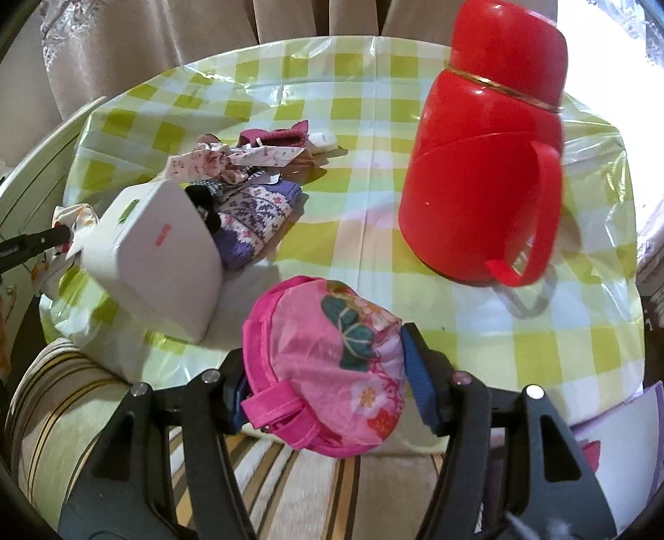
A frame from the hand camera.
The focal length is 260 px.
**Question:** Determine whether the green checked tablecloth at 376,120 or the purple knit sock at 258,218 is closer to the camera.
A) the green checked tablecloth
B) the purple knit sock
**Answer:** B) the purple knit sock

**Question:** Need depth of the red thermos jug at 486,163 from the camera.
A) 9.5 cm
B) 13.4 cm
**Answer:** B) 13.4 cm

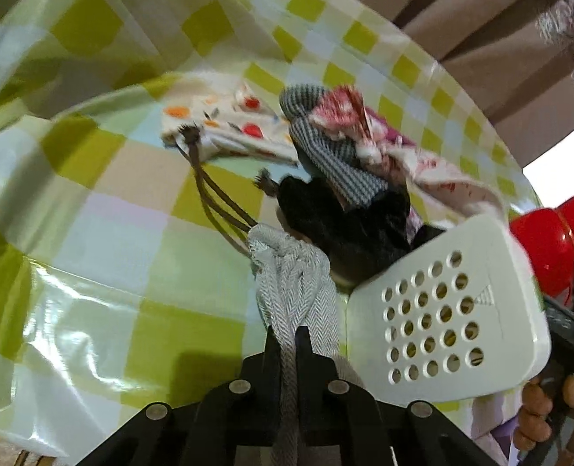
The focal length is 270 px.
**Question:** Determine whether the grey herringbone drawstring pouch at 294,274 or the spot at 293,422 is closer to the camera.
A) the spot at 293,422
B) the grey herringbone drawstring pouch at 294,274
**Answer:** A) the spot at 293,422

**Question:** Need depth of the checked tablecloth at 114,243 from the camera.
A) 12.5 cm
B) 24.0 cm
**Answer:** A) 12.5 cm

